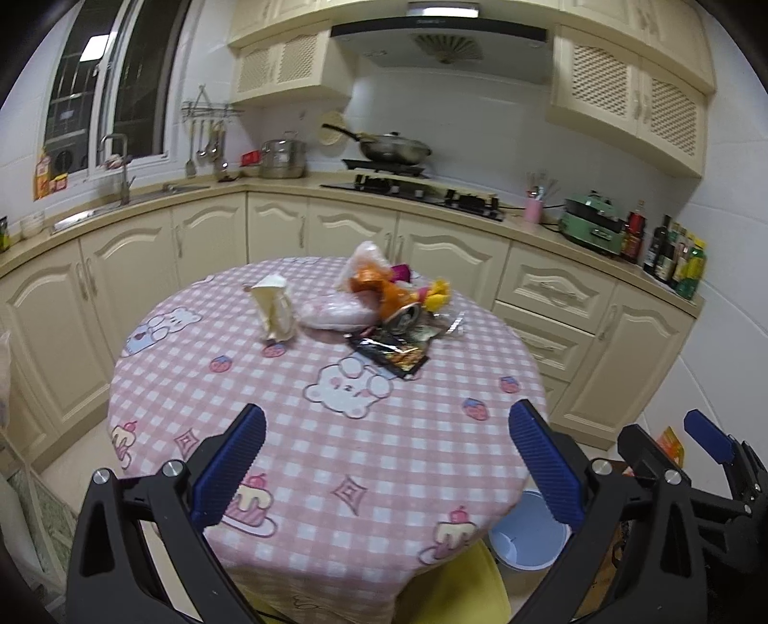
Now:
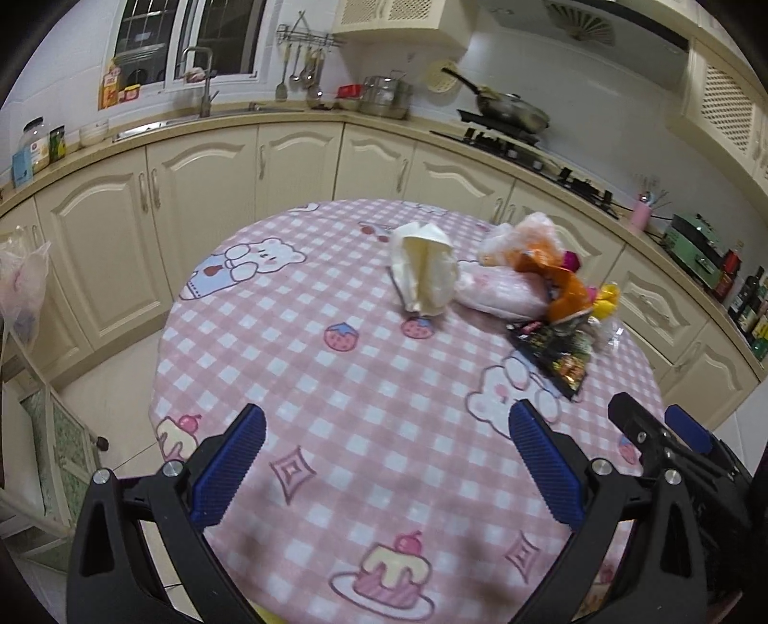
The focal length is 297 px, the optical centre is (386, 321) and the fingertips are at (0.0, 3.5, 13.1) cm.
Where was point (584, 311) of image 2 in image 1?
[403, 308]
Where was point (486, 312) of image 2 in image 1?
[329, 329]
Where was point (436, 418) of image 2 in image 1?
[279, 404]
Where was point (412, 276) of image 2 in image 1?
[263, 315]
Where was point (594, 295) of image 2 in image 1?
[424, 293]
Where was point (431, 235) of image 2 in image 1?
[270, 283]
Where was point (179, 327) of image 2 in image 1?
[122, 374]
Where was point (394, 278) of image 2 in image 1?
[260, 319]
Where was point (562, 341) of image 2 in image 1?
[397, 336]
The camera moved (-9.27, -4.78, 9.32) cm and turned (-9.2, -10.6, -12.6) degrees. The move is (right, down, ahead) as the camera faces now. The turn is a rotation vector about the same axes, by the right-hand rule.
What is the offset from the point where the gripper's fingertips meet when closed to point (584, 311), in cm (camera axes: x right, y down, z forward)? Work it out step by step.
Same point in image 1: (403, 308)
Lens distortion: too large to triangulate
Depth by eye ~ 23.2 cm
Right of the camera ~ 18.4 cm
Down from the camera ~ -0.9 cm
Offset = (right, down, depth) - fingertips = (18.4, -0.9, 23.2) - (0.0, 3.5, 13.1) = (18.4, -4.4, 10.1) cm
Between the fingers? no
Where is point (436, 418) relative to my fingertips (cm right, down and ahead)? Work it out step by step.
Same point in image 1: (279, 404)
Lens distortion: too large to triangulate
Depth by eye ~ 18.5 cm
Right of the camera ~ 3.2 cm
Down from the camera ~ 6.4 cm
Offset = (right, down, depth) - fingertips = (3.2, 6.4, 18.5) - (0.0, 3.5, 13.1) = (3.2, 2.9, 5.4) cm
Between the fingers? no
